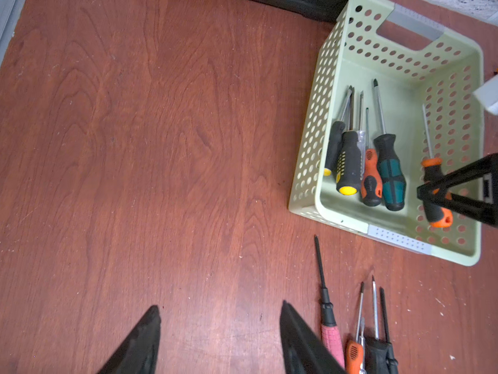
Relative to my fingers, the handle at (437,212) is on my right.
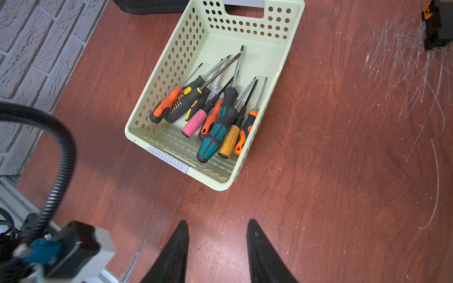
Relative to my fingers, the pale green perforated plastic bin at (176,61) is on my left.
